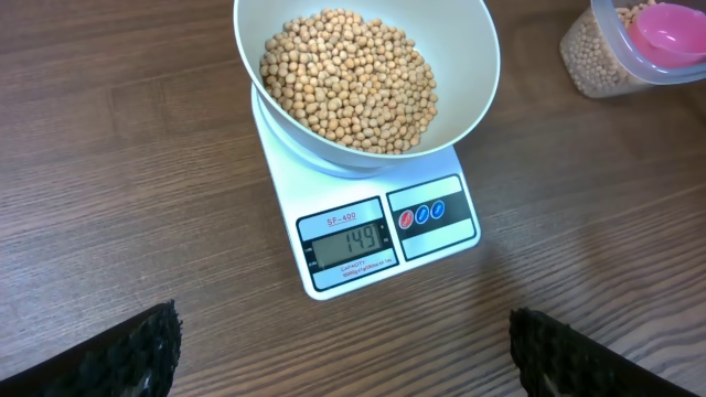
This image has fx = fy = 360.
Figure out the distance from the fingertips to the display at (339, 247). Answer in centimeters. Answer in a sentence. The separation between the fingertips and the display at (339, 247) measures 17.0cm.
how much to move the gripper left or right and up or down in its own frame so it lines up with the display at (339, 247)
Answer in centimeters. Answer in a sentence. In the gripper's own frame, pointing the fingers straight at the display at (339, 247) calls for a shift of 1.0cm to the left and 7.6cm down.
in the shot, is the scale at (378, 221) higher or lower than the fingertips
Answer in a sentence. In the shot, the scale at (378, 221) appears higher than the fingertips.
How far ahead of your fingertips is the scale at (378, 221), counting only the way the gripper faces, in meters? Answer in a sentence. Looking down the gripper's axis, the fingertips are behind the scale at (378, 221) by 0.169m.
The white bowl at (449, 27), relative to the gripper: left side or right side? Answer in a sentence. To reach the white bowl at (449, 27), the hand has to go right.
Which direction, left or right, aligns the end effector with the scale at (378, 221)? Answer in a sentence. To reach the scale at (378, 221), the hand has to go right.
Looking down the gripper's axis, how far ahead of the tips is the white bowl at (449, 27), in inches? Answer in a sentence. Measured along the approach axis, the fingertips are short of the white bowl at (449, 27) by 8.8in.
